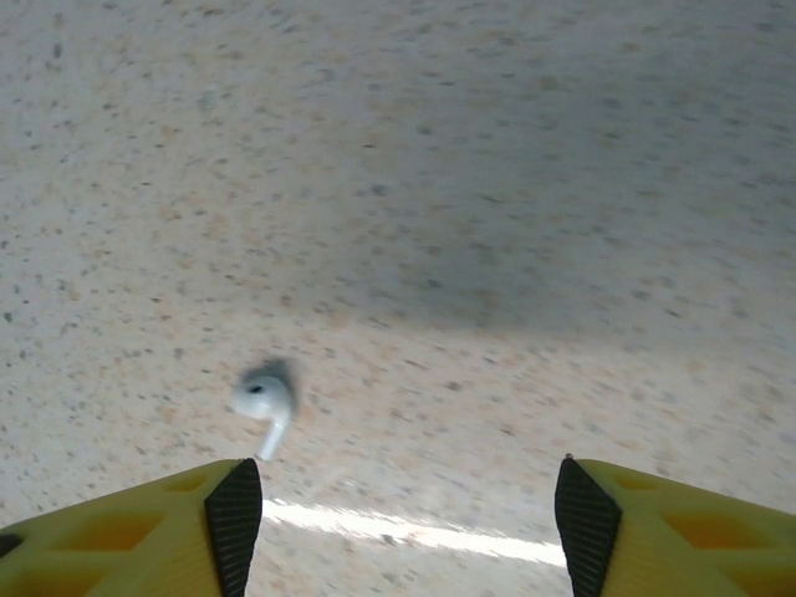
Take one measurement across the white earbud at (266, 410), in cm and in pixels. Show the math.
Real span ≈ 2.4 cm
Edges: (250, 381), (281, 438)
Span in the image = √((281 − 250)² + (438 − 381)²) = 65 px
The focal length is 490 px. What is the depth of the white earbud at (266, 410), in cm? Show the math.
Distance from the camera = focal length × real span / span in the image = 490 × 2.4 / 65 = 18.1 cm
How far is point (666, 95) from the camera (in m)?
0.16
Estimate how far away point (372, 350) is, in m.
0.17
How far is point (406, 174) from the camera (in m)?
0.17
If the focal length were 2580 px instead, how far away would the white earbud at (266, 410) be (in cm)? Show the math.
Distance from the camera = focal length × real span / span in the image = 2580 × 2.4 / 65 = 95.3 cm
